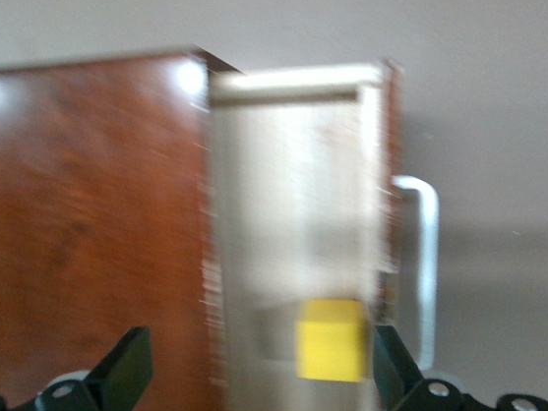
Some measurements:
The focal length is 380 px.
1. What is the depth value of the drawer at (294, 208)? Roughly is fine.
12 inches
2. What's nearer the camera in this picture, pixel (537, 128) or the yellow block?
the yellow block
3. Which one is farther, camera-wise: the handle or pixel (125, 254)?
the handle
